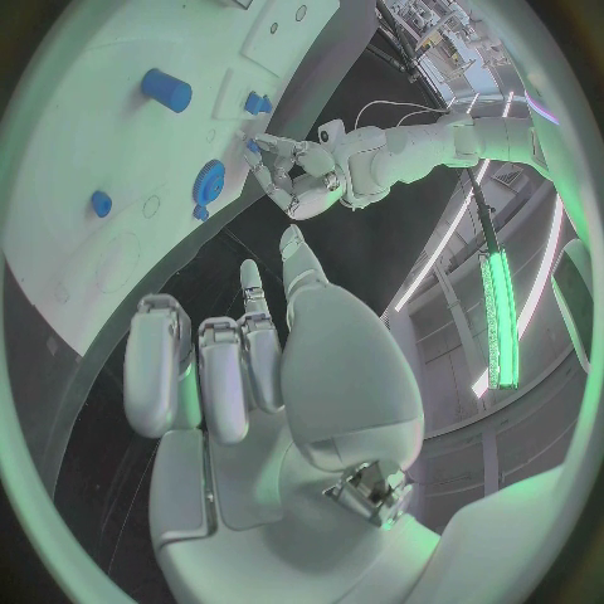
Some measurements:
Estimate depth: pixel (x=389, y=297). 1.149 m
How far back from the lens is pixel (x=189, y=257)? 0.315 m
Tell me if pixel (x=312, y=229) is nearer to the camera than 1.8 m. yes
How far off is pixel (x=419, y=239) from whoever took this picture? 0.872 m
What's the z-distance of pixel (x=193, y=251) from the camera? 0.318 m
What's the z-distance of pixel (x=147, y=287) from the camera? 0.211 m
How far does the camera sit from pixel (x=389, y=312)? 2.087 m
